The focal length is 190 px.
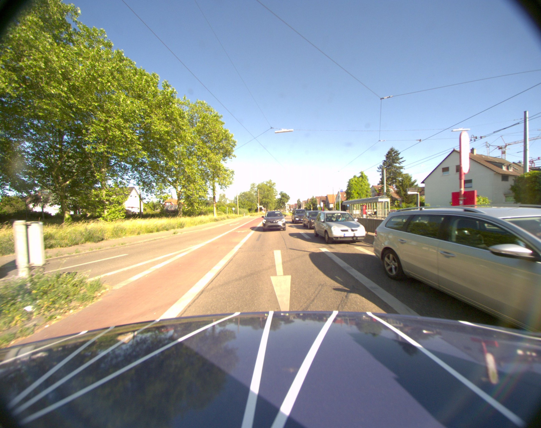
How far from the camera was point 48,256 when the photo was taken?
820cm

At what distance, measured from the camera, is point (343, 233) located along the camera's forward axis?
7838mm

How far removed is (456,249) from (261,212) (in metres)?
69.7

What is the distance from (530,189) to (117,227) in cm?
3463

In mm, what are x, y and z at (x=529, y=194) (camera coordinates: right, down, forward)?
(24196, -2015, 17824)

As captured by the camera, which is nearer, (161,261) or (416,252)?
(416,252)

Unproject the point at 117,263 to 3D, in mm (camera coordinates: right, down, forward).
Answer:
(-5800, 1770, 7157)

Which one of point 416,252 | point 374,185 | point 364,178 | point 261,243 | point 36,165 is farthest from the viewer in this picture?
point 374,185

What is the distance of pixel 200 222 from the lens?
23116 mm

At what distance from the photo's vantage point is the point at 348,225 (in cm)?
852

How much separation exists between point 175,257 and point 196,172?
16.6m

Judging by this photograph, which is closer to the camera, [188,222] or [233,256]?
[233,256]

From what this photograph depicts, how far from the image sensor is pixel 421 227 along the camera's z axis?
3.42m

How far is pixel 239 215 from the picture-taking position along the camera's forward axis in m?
48.1

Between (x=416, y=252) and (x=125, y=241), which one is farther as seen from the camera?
(x=125, y=241)

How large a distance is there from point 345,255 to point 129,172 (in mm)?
32289

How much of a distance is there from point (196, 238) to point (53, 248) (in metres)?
6.65

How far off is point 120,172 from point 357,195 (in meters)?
56.3

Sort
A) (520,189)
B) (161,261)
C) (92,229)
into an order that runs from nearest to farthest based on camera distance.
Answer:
(161,261) → (92,229) → (520,189)

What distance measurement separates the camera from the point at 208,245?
995 centimetres

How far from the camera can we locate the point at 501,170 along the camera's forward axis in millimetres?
31972

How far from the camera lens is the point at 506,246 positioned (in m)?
2.13

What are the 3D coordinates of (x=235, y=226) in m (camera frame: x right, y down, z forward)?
(-4.16, 1.21, 21.98)
